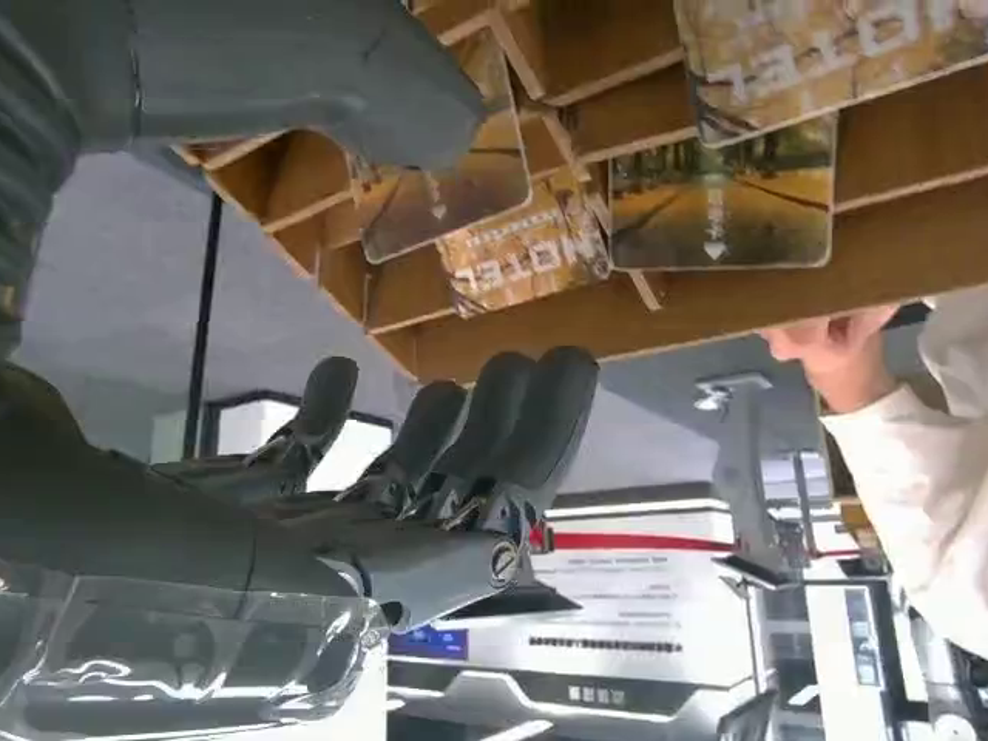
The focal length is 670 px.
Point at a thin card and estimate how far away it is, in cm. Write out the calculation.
Pixel: (720, 209)
Opposite edges: (612, 196), (832, 190)
Size in the image = √((832 - 612)² + (196 - 190)²) = 220 px
Actual size ≈ 5.7 cm
Distance = focal length × actual size / size in the image = 670 × 5.7 / 220 = 17.4 cm
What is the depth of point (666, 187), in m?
0.183
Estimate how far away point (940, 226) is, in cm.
18.5
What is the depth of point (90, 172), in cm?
152.9
